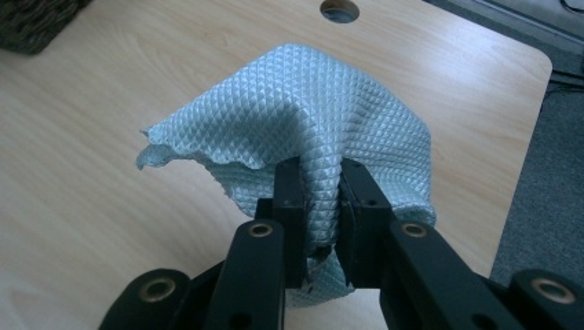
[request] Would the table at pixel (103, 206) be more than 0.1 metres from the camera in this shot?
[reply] yep
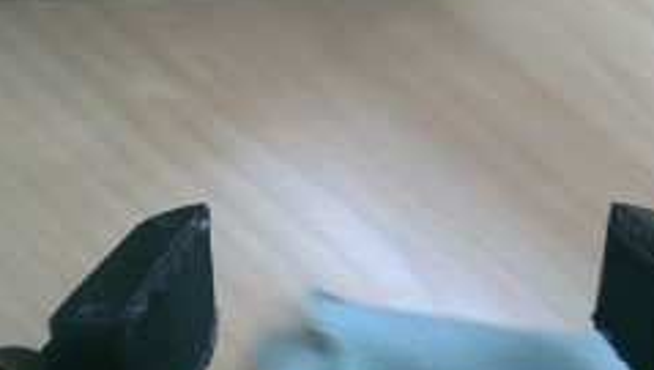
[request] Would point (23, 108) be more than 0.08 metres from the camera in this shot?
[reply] yep
